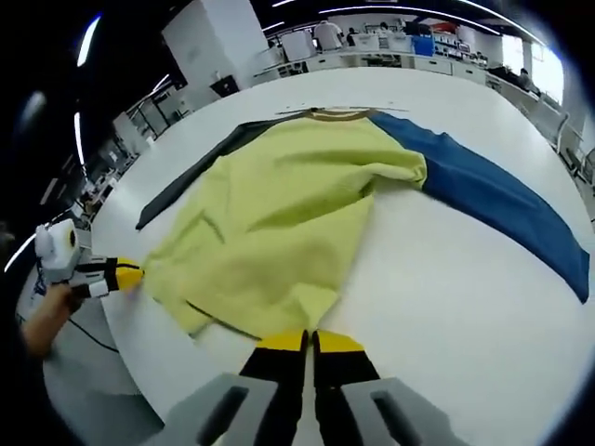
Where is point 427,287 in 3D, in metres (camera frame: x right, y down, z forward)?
(0.088, 0.036, 0.121)

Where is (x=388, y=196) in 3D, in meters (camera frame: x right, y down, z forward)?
(0.078, -0.041, 0.174)

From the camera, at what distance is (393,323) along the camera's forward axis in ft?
0.38

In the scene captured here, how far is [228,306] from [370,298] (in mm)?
112

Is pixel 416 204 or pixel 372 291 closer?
pixel 372 291

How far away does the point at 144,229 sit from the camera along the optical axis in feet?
0.96

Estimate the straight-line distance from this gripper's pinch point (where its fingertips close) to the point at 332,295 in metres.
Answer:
0.02

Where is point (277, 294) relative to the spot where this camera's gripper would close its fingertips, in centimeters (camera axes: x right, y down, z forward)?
(-3.3, -1.4, 1.2)

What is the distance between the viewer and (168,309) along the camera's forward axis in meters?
0.17

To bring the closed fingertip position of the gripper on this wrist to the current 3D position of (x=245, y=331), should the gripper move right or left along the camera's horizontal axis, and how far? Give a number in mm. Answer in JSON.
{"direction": "left", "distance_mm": 58}

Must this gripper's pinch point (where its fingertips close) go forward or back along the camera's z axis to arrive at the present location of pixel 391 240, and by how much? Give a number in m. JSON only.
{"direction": "forward", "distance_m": 0.023}

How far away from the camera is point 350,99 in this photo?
0.34 meters

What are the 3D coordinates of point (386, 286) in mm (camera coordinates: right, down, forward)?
(58, 35, 132)

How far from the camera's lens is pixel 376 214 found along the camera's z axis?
0.17 meters

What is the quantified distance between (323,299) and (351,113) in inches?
11.95

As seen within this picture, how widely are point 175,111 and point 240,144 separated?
6.79 metres

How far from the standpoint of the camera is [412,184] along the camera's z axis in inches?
6.84

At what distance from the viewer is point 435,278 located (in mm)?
123

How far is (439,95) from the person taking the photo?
30.2 centimetres

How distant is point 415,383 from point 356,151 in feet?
0.74

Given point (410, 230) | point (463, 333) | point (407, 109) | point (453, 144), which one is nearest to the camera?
point (463, 333)

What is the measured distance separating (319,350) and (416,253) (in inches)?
4.18

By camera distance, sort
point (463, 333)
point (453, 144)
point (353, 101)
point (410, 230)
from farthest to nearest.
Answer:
point (353, 101)
point (453, 144)
point (410, 230)
point (463, 333)

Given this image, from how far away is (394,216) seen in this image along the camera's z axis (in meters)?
0.16

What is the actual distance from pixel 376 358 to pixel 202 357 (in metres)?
0.15

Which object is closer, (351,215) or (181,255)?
(351,215)

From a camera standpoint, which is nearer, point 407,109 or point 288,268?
point 288,268
